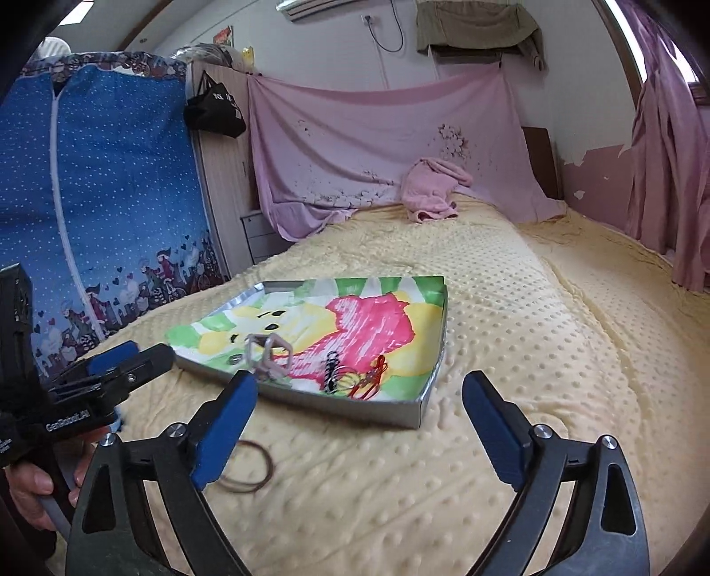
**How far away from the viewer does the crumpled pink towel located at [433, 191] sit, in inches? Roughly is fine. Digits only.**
43

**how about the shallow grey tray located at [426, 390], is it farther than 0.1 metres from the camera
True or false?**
True.

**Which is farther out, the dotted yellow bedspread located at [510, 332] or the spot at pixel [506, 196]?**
spot at pixel [506, 196]

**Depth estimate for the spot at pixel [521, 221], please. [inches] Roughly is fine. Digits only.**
43

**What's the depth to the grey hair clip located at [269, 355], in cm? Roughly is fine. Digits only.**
26

